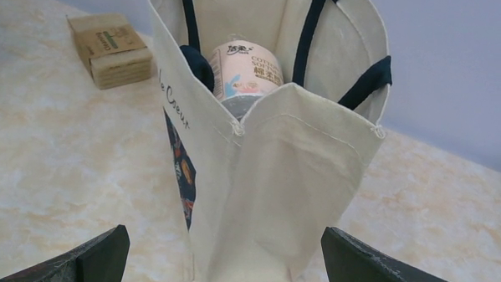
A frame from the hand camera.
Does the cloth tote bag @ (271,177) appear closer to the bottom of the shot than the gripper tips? No.
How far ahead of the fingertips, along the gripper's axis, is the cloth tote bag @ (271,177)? About 11.7 centimetres.
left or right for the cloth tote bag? Right.
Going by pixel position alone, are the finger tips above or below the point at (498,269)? Above.
